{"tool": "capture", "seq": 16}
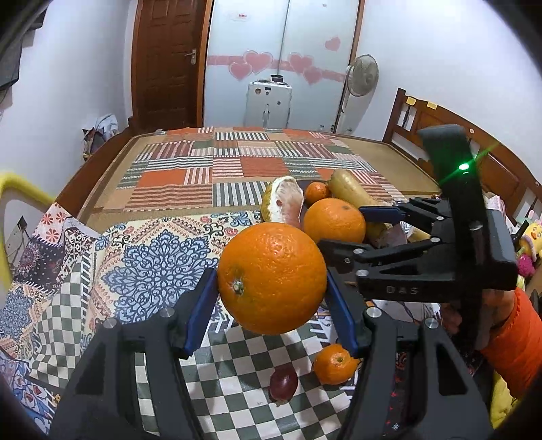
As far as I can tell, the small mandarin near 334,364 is 0.12 m from the camera.
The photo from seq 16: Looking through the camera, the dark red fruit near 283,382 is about 0.11 m away.
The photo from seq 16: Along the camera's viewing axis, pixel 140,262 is 0.19 m out.
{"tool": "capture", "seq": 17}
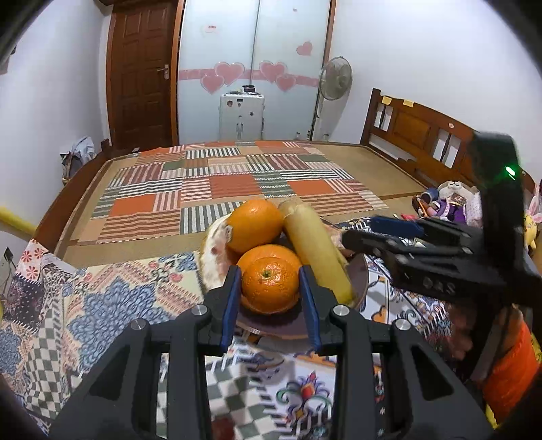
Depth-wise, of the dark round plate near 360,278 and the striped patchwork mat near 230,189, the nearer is the dark round plate.
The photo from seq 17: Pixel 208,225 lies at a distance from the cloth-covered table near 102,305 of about 0.42 m.
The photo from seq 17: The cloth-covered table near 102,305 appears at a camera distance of 0.17 m.
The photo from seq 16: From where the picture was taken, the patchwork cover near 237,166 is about 0.78 m away.
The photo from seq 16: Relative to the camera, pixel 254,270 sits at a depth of 0.09 m.
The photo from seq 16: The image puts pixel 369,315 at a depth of 0.07 m.
